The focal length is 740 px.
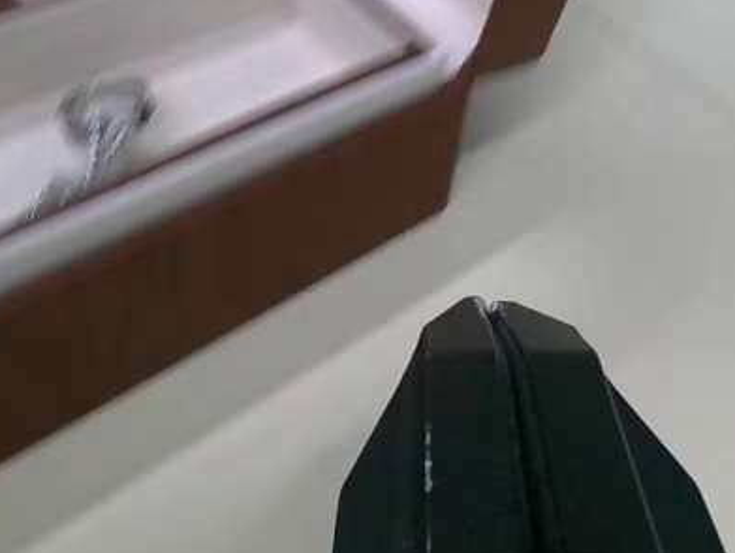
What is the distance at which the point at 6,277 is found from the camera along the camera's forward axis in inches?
5.78

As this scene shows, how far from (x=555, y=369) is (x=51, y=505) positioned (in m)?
0.16

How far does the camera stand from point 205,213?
0.16m

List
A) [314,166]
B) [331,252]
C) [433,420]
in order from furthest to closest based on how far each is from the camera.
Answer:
[331,252], [314,166], [433,420]

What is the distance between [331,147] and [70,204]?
0.194 feet

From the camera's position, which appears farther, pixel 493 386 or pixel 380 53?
pixel 380 53

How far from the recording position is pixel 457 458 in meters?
0.06

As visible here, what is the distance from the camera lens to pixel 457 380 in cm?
7.0

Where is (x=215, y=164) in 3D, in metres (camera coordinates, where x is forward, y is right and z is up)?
(0.161, -0.033, 0.024)

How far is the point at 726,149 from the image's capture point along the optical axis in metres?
0.25

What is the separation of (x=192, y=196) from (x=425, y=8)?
94 millimetres

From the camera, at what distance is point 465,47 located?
0.19m

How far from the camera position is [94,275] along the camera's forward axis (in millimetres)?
157

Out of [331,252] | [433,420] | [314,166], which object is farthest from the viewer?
[331,252]

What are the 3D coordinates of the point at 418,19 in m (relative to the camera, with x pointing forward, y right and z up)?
(0.207, 0.014, 0.073)

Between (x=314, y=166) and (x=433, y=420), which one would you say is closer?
(x=433, y=420)

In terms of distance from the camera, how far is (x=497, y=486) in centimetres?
6.1

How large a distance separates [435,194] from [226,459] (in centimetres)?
9.7

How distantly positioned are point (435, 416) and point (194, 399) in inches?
5.83

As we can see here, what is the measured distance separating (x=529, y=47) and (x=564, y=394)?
0.15 meters

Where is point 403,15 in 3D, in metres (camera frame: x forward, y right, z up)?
(0.208, 0.010, 0.074)

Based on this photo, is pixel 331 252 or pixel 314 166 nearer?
pixel 314 166

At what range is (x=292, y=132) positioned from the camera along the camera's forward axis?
170mm
